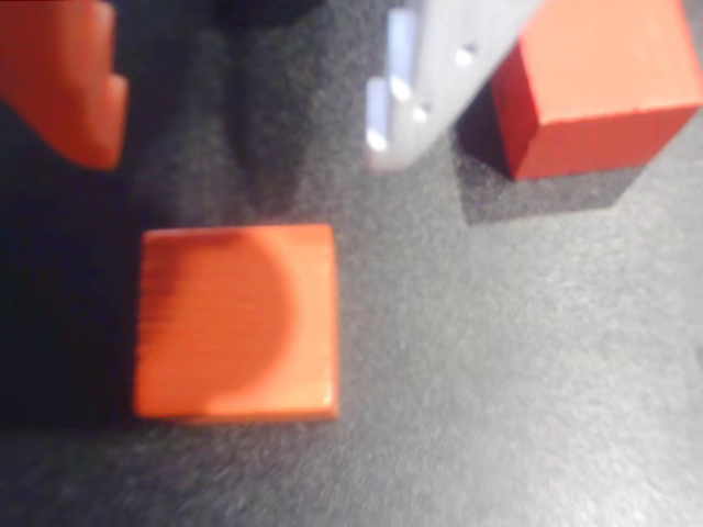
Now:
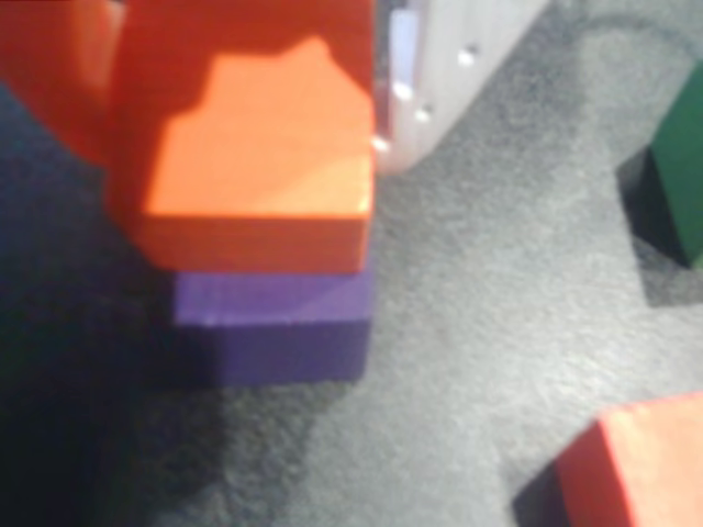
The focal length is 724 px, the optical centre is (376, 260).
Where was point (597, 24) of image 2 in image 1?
out of view
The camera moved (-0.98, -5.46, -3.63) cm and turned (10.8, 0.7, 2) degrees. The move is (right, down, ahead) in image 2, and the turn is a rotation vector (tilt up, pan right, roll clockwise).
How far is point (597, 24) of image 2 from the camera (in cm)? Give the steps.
Match in image 1: out of view, so can't triangulate
Depth by eye ~ 12.7 cm
